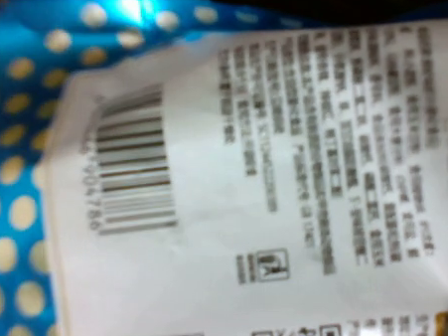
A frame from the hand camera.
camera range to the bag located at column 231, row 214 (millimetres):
113
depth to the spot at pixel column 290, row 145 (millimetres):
114
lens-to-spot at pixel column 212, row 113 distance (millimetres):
118
